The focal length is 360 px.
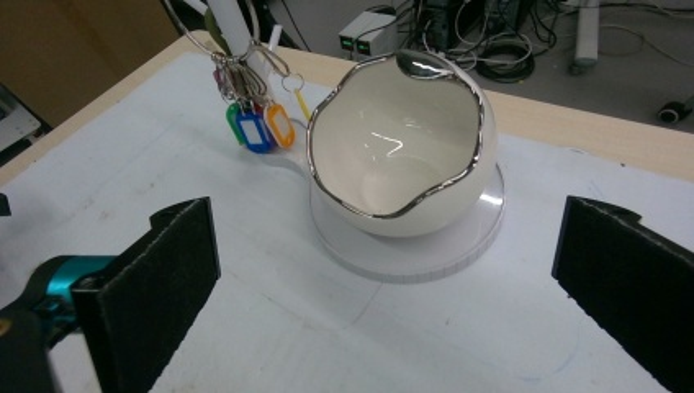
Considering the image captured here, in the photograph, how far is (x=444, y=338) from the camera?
241mm

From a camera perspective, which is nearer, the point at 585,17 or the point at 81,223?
the point at 81,223

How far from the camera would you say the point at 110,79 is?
5.373ft

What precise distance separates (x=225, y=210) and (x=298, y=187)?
7.5 cm

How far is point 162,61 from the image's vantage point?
1.940ft

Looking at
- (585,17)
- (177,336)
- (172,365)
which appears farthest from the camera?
(585,17)

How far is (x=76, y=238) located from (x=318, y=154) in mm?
279

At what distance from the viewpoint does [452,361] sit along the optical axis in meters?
0.23

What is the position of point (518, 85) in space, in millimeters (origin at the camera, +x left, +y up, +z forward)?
(-639, 411, 1326)

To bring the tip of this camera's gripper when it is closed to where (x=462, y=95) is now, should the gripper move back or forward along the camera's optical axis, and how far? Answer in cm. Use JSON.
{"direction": "forward", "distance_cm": 12.3}

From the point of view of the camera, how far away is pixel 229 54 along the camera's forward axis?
0.30 meters

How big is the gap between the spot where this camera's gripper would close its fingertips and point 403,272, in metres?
0.16

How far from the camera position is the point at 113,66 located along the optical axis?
162.4 cm

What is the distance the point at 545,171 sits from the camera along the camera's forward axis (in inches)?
12.05

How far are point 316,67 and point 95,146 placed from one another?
0.30 metres

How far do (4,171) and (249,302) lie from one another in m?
0.44

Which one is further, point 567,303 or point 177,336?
point 567,303

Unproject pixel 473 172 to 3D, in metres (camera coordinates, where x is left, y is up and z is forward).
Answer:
(-0.075, 0.014, 0.211)

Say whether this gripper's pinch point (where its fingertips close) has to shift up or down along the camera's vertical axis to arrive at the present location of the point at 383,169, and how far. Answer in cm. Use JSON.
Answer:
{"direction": "up", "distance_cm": 2.9}

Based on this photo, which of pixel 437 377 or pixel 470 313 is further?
pixel 470 313

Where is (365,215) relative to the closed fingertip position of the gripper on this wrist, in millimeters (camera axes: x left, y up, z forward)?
(-3, -6, 115)

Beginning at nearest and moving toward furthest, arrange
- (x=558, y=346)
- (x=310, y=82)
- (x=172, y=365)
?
(x=558, y=346)
(x=172, y=365)
(x=310, y=82)

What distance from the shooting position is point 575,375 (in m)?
0.21

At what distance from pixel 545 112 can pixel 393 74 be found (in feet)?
0.67

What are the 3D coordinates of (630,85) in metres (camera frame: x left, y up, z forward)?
(-0.981, 0.380, 1.220)

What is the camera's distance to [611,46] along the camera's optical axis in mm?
1359

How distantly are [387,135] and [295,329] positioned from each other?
172mm
